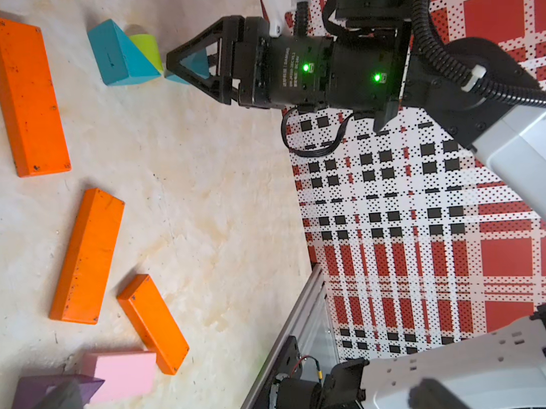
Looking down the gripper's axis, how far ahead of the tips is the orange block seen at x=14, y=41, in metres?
0.165

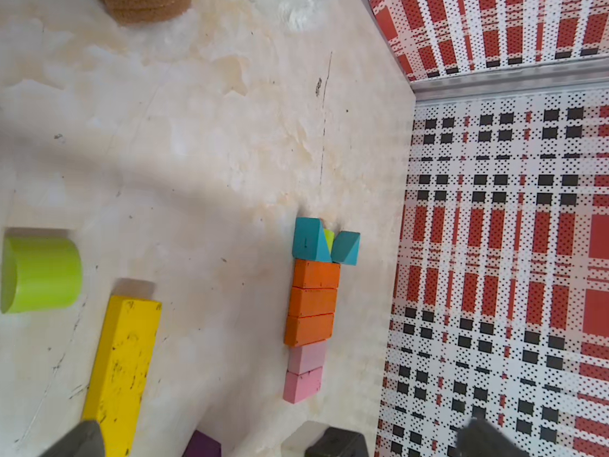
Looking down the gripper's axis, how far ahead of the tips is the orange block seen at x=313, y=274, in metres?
0.278

